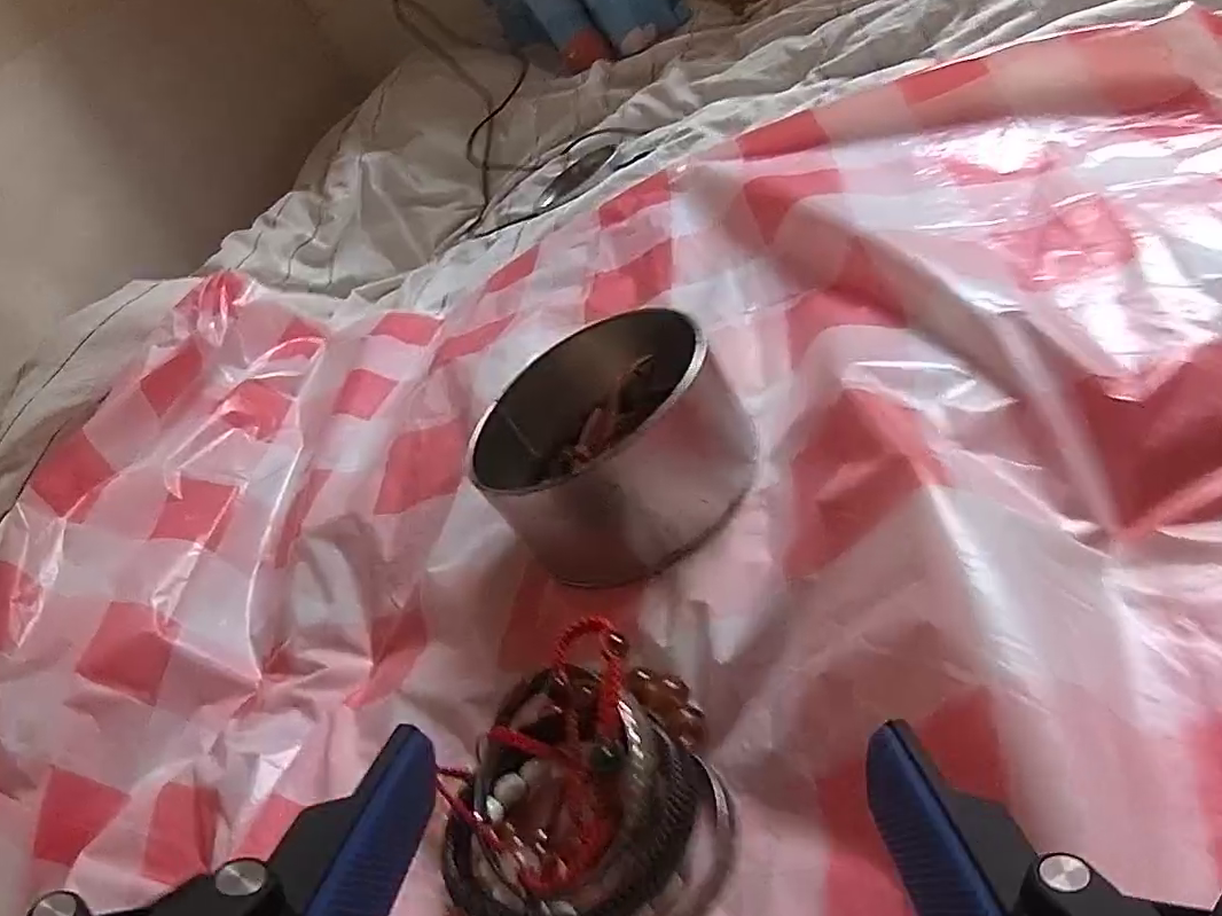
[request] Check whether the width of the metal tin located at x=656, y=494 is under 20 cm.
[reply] yep
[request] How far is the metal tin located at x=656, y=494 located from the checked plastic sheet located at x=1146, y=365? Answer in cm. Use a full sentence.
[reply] The segment joining the metal tin located at x=656, y=494 and the checked plastic sheet located at x=1146, y=365 has a length of 15.9 cm.
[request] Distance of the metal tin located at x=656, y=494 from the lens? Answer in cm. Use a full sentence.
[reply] From the viewpoint of this photo, the metal tin located at x=656, y=494 is 22.1 cm away.
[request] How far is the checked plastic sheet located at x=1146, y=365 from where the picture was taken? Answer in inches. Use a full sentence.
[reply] In this image, the depth of the checked plastic sheet located at x=1146, y=365 is roughly 6.4 in.
